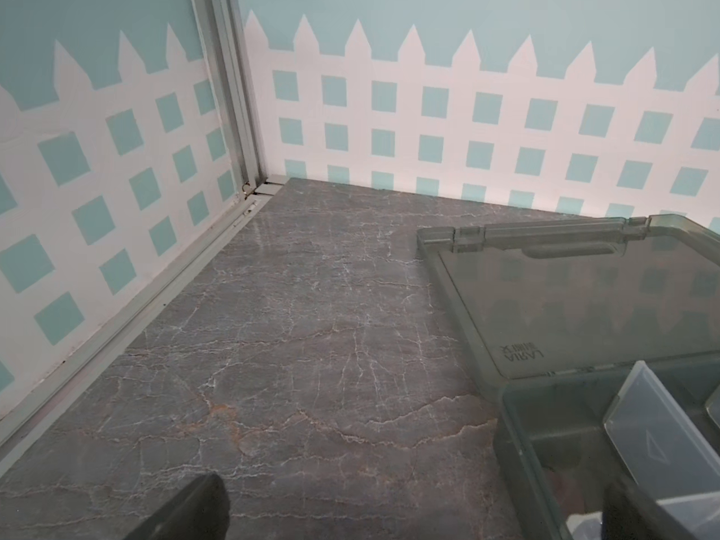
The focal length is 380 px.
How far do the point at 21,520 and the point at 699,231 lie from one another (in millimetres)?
555

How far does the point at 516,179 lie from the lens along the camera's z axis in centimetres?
44.9

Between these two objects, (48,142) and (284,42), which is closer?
(48,142)

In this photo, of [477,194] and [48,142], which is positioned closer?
[48,142]

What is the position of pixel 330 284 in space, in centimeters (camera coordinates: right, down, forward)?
(-2.1, 1.2, 32.7)

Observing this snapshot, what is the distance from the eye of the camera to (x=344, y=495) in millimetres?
194

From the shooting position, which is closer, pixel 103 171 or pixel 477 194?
pixel 103 171

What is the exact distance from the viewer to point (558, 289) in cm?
30.7

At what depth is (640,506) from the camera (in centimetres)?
7.0

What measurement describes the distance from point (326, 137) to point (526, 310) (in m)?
0.33

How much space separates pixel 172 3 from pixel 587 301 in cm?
46.7

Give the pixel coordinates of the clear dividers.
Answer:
(654, 426)

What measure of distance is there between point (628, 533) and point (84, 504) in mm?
237

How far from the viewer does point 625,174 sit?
1.339 feet

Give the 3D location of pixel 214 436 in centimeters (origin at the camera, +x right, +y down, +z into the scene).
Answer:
(-8.0, 8.9, 22.6)

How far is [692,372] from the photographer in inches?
7.41

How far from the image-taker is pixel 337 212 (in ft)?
1.39

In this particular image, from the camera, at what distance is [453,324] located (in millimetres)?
258
